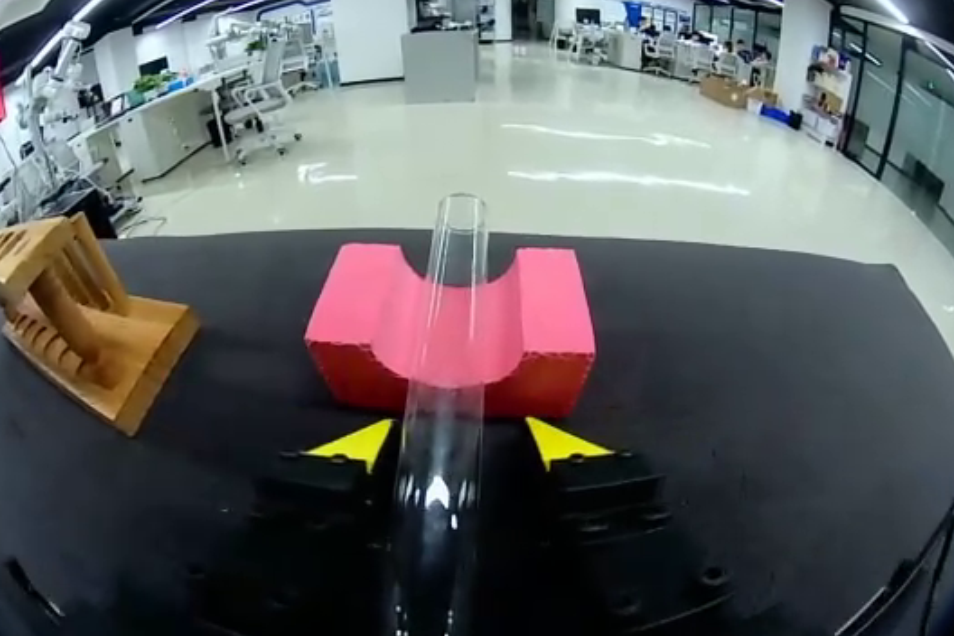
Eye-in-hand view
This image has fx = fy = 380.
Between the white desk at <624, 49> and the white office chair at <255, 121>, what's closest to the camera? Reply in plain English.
The white office chair is closer to the camera.
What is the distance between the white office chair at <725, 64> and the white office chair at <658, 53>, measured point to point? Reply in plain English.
~115.8 cm
